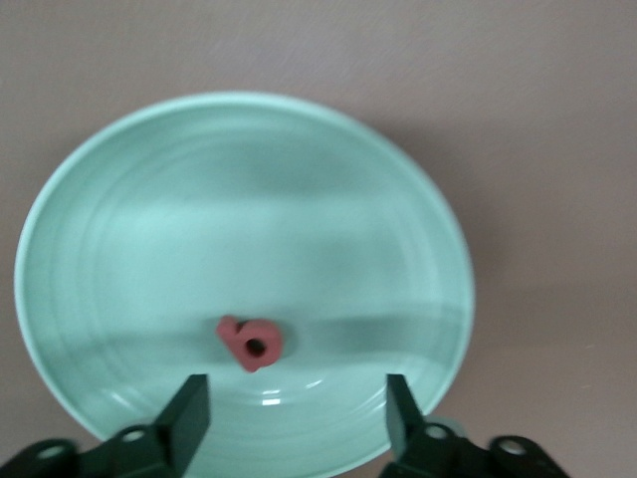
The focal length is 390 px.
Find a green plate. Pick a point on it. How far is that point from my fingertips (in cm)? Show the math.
Where the fingertips would meet: pixel (297, 389), depth ~ 16.4 cm
Green plate: pixel (244, 204), depth ~ 17.3 cm
Ahead = object depth - fingertip depth = 17.3 - 16.4 = 0.9 cm
Right of the fingertips ~ -2.4 cm
Down from the fingertips ~ -8.0 cm
Distance = sqrt(ahead**2 + right**2 + down**2) = sqrt(0.9**2 + (-2.4)**2 + (-8.0)**2) = 8.4 cm
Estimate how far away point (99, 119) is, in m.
0.163
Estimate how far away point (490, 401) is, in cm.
22.5
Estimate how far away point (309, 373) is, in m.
0.205
